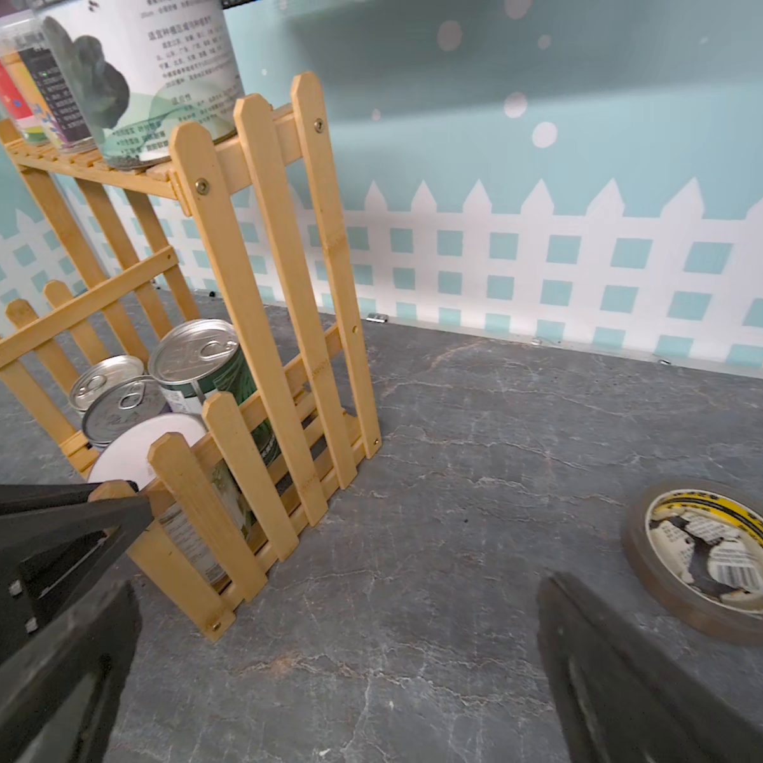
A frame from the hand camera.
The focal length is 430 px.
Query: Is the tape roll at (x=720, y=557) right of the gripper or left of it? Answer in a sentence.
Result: To bring the tool in line with the tape roll at (x=720, y=557), nudge it right.
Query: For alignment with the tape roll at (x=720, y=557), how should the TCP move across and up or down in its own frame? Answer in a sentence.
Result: The in-plane displacement from the gripper axis to the tape roll at (x=720, y=557) amounts to 25.7 cm to the right and 14.6 cm down.
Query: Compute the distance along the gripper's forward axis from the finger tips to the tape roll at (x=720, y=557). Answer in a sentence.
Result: The along-axis distance from the fingertips to the tape roll at (x=720, y=557) works out to 14.4 cm.
